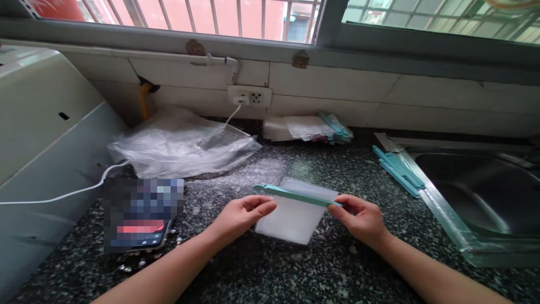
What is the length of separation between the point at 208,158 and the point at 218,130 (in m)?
0.103

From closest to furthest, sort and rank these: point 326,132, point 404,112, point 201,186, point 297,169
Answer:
point 201,186
point 297,169
point 326,132
point 404,112

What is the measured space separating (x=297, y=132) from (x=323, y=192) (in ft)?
0.884

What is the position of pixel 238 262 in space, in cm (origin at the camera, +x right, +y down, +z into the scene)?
(-4.9, 22.4, 25.4)

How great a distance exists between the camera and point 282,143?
1.719 feet

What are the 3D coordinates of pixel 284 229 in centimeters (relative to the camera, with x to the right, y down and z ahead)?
(2.3, 16.3, 27.3)

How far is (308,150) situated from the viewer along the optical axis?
0.511 meters

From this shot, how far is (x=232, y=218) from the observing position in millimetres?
237

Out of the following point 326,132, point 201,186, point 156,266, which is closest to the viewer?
point 156,266

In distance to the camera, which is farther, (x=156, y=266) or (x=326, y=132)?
(x=326, y=132)

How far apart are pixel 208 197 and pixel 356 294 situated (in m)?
0.320

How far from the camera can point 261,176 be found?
0.415 m

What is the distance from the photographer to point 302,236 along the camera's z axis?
27.7 cm

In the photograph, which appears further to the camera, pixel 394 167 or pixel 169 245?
pixel 394 167

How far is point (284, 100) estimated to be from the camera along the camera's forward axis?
58.7 cm

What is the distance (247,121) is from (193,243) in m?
0.490

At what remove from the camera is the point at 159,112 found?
57.2 centimetres

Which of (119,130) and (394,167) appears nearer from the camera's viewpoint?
(394,167)

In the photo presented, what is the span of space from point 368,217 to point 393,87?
0.493 metres

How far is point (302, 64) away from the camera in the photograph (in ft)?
1.621

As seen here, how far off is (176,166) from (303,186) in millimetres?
279

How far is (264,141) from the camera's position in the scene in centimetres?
53.4

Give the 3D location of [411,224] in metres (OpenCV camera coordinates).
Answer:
(0.279, 0.187, 0.326)
